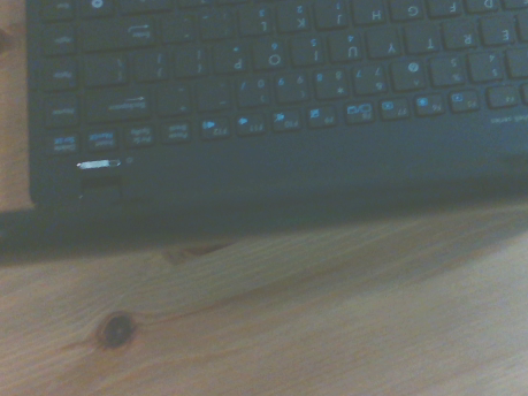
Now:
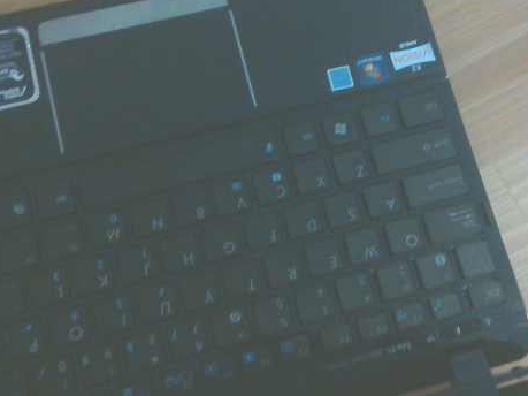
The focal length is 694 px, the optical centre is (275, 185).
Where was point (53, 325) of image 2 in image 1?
[256, 50]
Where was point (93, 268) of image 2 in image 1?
[294, 11]
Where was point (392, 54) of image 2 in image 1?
out of view
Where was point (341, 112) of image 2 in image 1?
out of view
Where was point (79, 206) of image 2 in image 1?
out of view
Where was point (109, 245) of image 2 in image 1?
out of view
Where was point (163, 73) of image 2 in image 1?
out of view
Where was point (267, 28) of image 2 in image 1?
out of view
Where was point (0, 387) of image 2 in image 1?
[207, 92]
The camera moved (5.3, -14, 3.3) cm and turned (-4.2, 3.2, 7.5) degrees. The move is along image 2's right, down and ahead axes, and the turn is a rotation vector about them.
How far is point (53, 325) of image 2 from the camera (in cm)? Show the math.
Same point in image 1: (256, 50)
Lens distortion: small
Without the rotation = (256, 50) rotated by (4.2, -3.2, -7.5) degrees = (195, 2)
Parallax in y = 2 - 325 = -323 px
Pixels from centre = 2 - 185 = -183 px
Depth = (focal length · move down - pixels from centre · move ahead) / parallax = (694 · (-14) - (-183) · 3.3) / (-323) = (-9716 - (-603.9)) / (-323) = -9112.1 / (-323) = 28.2 cm
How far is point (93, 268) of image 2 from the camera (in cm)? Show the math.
Same point in image 1: (294, 11)
Lens distortion: small
Without the rotation = (294, 11) rotated by (4.2, -3.2, -7.5) degrees = (229, -43)
Parallax in y = -43 - 268 = -311 px
Pixels from centre = -43 - 185 = -228 px
Depth = (focal length · move down - pixels from centre · move ahead) / parallax = (694 · (-14) - (-228) · 3.3) / (-311) = (-9716 - (-752.4)) / (-311) = -8963.6 / (-311) = 28.8 cm
